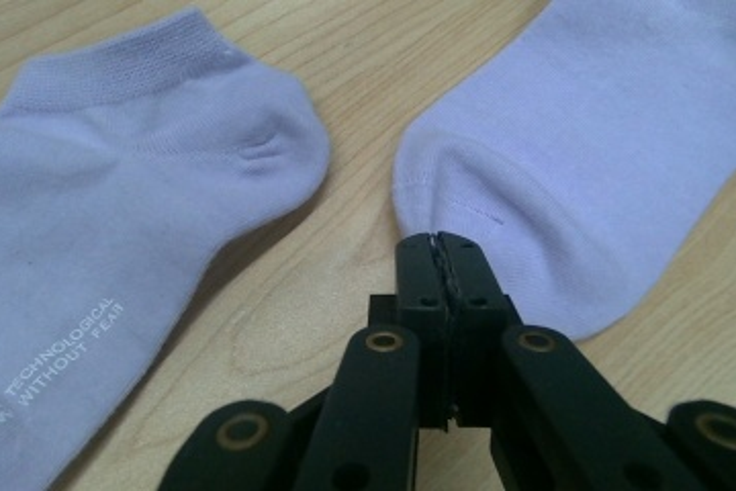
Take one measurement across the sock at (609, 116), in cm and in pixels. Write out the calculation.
Real size ≈ 8.2 cm
Opposite edges: (519, 36), (709, 204)
Size in the image = √((709 - 519)² + (204 - 36)²) = 254 px
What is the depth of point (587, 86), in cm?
13.9
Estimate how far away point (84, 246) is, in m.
0.12
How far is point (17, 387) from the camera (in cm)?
10.4
